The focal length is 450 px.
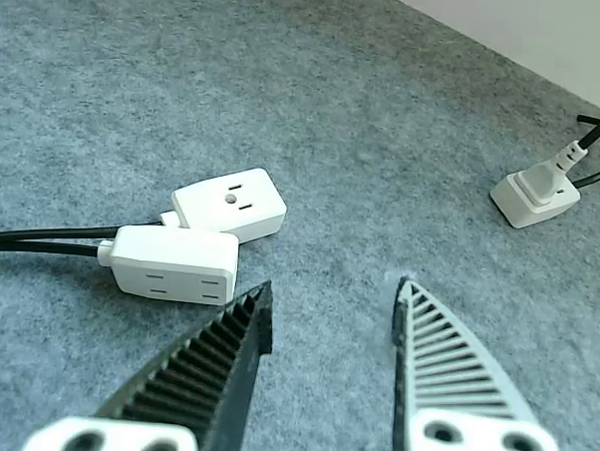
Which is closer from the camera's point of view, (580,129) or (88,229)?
(88,229)

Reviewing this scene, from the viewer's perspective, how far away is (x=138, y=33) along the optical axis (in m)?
0.292

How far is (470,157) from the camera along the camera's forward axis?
0.306 metres

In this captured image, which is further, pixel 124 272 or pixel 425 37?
pixel 425 37

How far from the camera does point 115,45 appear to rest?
0.280m

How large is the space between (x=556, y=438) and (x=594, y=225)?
15.6 centimetres

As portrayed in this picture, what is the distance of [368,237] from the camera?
0.244 metres

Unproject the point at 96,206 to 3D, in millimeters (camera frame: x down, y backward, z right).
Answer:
(-9, -215, -97)

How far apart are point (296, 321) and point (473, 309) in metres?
0.097

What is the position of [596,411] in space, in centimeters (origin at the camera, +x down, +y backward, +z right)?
(9.1, -22.0, 14.5)

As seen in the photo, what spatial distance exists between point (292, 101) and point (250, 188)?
9.7 centimetres

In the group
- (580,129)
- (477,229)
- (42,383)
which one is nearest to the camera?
(42,383)

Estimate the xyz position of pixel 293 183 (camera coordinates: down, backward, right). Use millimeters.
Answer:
(-24, -252, -4)

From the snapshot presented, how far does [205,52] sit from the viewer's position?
297 mm

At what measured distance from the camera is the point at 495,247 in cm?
26.4

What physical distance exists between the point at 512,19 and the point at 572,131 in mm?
108

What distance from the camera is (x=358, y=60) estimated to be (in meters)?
0.336

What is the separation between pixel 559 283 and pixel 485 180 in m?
0.077

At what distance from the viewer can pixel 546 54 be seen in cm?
38.5

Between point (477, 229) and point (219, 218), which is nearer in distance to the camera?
point (219, 218)

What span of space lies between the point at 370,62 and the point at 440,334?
0.276m

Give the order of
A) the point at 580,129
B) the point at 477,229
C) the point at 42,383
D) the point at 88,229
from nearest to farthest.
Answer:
the point at 42,383, the point at 88,229, the point at 477,229, the point at 580,129

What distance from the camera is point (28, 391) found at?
0.166m
